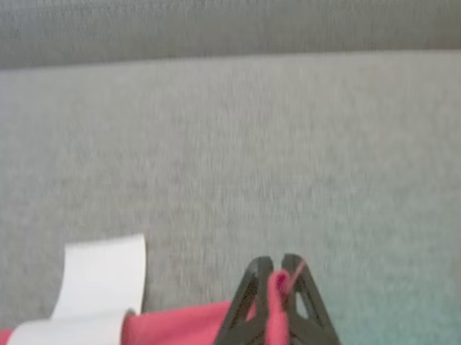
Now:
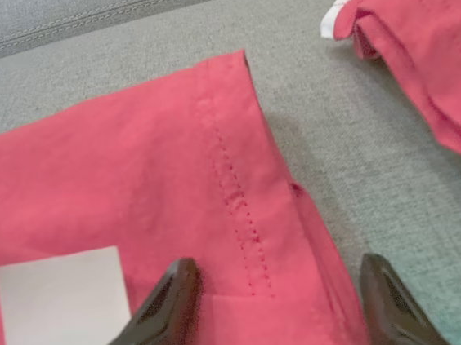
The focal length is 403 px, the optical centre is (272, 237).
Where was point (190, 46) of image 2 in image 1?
[270, 219]
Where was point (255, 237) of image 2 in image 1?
out of view
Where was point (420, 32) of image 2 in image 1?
out of view
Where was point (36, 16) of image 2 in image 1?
out of view
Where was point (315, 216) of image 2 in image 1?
out of view
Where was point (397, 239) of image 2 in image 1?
out of view
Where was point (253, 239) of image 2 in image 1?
out of view
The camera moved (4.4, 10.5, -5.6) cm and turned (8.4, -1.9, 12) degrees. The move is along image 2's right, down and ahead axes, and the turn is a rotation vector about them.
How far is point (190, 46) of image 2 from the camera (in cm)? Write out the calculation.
In image 1: (270, 219)
Lens distortion: small
Corrected for the turn = (270, 219) rotated by (-8.4, 1.9, -12) degrees = (286, 277)
Parallax in y = 277 − 46 = 231 px
Pixels from centre = 277 − 237 = 40 px
Depth = (focal length × move down − pixels from centre × move ahead) / parallax = (403 × 10.5 − 40 × (-5.6)) / 231 = (4231.5 − (-224)) / 231 = 4455.5 / 231 = 19.3 cm
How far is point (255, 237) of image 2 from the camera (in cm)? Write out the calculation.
In image 1: out of view, so can't triangulate
Depth ≈ 9.8 cm
